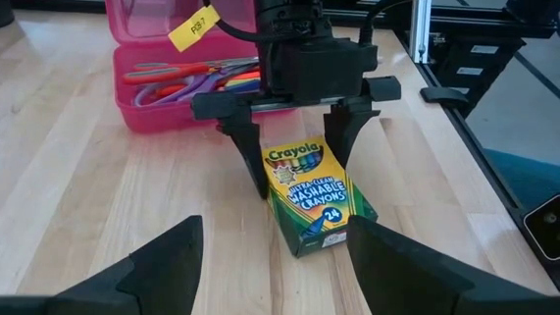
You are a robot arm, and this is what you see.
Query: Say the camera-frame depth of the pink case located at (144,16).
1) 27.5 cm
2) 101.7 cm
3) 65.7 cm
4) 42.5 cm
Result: 4
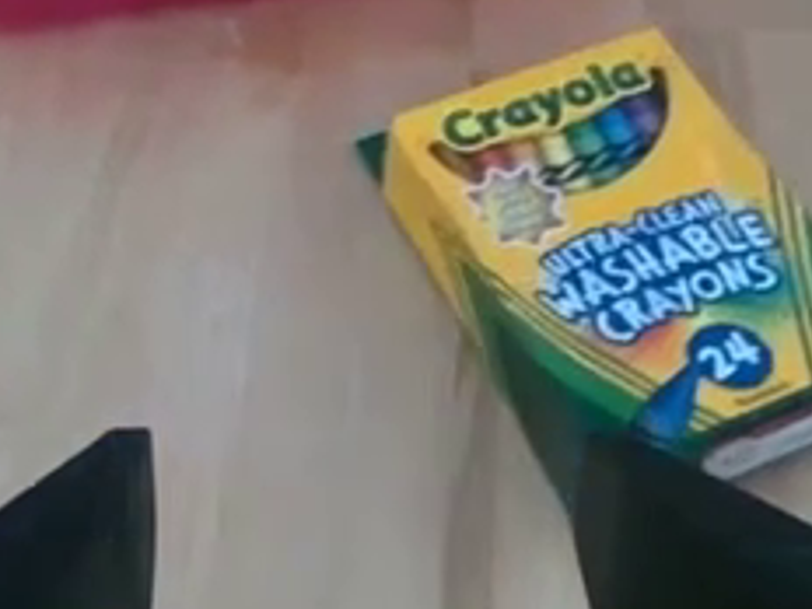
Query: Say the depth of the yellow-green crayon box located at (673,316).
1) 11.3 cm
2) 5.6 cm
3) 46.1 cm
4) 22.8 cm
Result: 4
